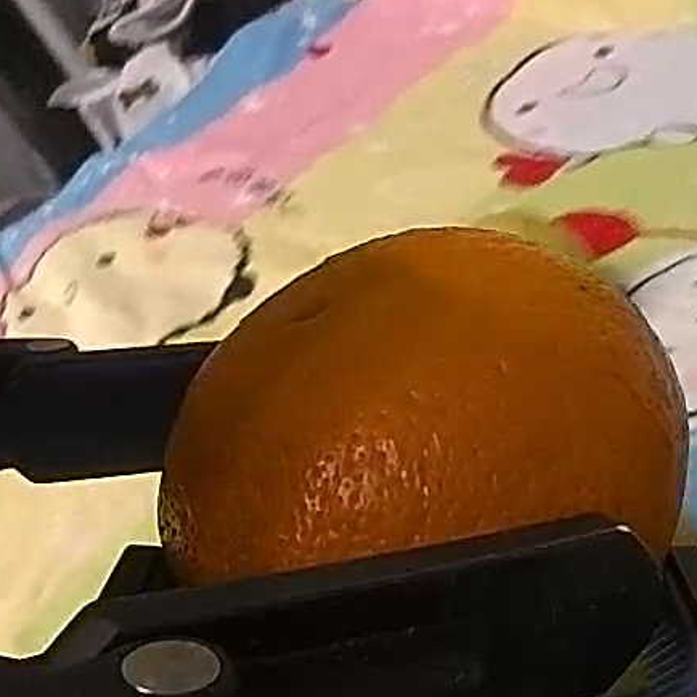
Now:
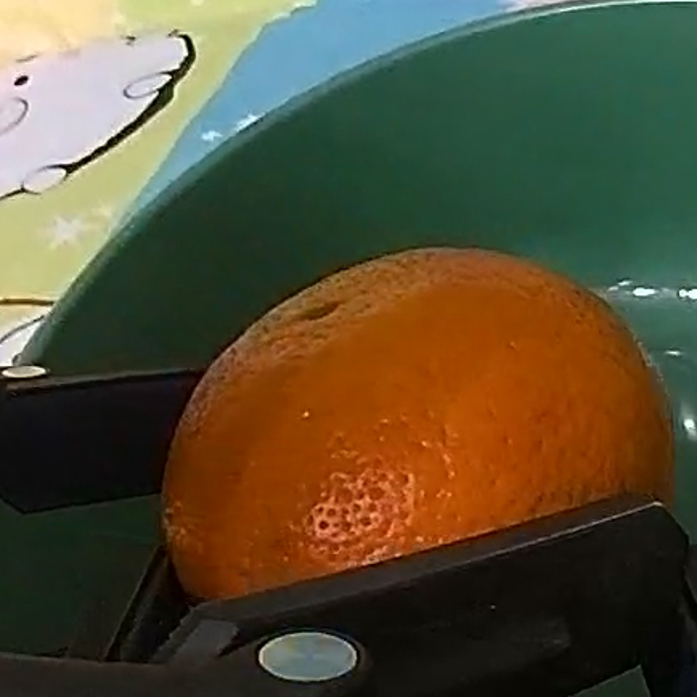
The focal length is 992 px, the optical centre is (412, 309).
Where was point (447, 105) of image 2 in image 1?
out of view
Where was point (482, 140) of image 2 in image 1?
out of view
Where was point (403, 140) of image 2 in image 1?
out of view
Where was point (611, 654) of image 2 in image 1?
on the gripper
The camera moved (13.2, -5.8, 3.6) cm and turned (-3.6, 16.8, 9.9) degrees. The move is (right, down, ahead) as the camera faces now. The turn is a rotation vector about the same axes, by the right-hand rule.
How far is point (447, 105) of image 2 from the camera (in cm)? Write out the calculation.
In image 1: out of view, so can't triangulate
Estimated depth: about 22.1 cm
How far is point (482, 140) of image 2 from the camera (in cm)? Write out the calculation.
In image 1: out of view, so can't triangulate
Estimated depth: about 22.5 cm
